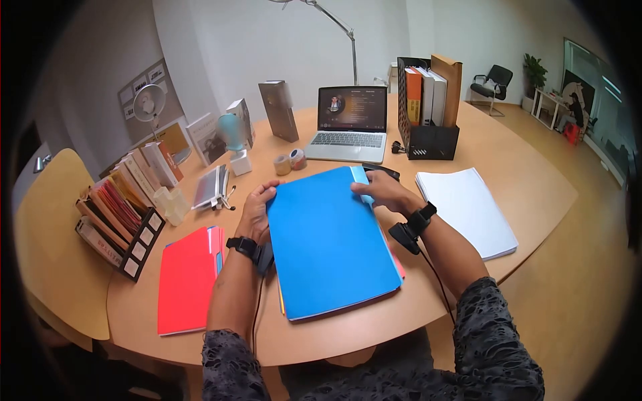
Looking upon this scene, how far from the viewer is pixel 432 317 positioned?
12.28 inches

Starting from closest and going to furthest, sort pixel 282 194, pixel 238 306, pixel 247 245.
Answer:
pixel 238 306 → pixel 247 245 → pixel 282 194

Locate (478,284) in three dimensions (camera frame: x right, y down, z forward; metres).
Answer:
(0.235, 0.126, 0.236)

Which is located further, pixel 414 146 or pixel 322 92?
pixel 322 92

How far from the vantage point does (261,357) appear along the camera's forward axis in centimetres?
29.9

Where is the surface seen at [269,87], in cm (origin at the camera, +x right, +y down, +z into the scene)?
(-21.9, -44.0, 67.7)

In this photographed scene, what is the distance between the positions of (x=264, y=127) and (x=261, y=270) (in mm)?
861

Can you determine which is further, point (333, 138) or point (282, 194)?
point (333, 138)

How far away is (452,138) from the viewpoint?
22.52 inches

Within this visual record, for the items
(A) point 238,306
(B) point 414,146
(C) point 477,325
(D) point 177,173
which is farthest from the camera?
(D) point 177,173

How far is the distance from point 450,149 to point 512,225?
0.574 metres

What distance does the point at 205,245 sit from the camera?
49.3 centimetres

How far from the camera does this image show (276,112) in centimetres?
76.2

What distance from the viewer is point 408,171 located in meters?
0.607

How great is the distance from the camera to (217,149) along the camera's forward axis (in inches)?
33.83

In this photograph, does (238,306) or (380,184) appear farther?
(380,184)

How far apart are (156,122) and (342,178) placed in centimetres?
81.0

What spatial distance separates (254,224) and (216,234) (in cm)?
19.7

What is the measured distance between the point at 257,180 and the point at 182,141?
87.49 inches

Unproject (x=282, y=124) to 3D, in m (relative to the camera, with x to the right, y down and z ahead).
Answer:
(-0.184, -0.328, 0.803)

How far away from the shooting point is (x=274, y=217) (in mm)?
448

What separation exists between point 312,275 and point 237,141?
560 mm

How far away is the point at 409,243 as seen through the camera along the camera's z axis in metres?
0.369
